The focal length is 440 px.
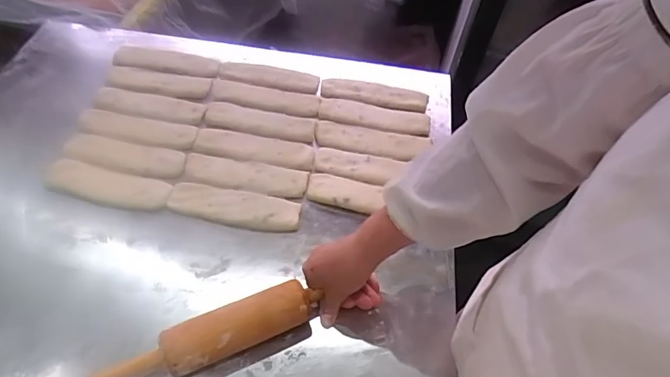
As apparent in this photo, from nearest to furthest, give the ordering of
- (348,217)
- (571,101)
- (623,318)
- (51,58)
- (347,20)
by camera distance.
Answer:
(623,318) → (571,101) → (348,217) → (51,58) → (347,20)

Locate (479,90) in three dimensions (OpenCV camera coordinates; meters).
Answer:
(0.120, -0.081, 0.374)

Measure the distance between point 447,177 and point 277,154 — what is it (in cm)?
35.1

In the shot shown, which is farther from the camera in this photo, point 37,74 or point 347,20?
point 347,20

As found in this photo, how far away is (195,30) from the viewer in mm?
1046

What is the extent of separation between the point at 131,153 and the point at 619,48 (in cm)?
62.8

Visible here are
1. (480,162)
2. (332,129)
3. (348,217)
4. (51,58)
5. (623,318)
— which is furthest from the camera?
(51,58)

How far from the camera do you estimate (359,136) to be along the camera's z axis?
28.30 inches

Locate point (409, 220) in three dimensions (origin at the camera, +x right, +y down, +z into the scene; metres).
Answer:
(0.072, 0.030, 0.429)

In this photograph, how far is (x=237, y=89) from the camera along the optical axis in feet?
2.517

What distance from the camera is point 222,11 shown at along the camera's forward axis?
1010 millimetres

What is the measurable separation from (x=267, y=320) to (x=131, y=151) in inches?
14.26

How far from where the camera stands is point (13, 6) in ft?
2.843

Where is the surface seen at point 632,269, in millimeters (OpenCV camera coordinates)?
(133, 36, 202)

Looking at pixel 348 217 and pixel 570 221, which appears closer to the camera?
pixel 570 221

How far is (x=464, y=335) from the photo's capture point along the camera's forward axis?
45.1cm

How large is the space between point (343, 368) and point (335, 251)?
0.146 meters

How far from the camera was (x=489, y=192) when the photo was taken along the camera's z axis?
381 mm

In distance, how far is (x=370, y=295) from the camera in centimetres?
56.0

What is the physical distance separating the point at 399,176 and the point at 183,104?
37.9 centimetres

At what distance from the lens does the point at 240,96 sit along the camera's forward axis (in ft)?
2.483

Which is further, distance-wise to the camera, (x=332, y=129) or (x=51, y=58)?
(x=51, y=58)

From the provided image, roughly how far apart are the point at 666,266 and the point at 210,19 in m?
1.032
